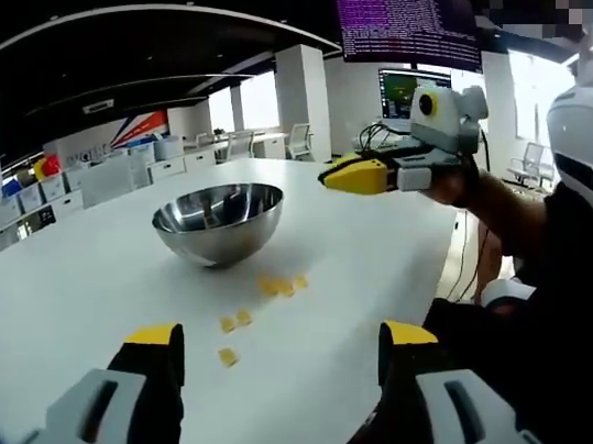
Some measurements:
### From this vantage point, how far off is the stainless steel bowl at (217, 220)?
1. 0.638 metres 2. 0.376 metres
2. 0.376 metres

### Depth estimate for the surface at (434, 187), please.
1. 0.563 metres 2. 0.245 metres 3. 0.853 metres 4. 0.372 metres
2. 0.245 metres

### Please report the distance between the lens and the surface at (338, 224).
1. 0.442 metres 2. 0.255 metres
1. 0.442 metres

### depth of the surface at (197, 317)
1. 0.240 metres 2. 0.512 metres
1. 0.240 metres

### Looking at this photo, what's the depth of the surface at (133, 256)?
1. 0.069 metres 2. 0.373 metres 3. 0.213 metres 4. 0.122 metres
2. 0.373 metres

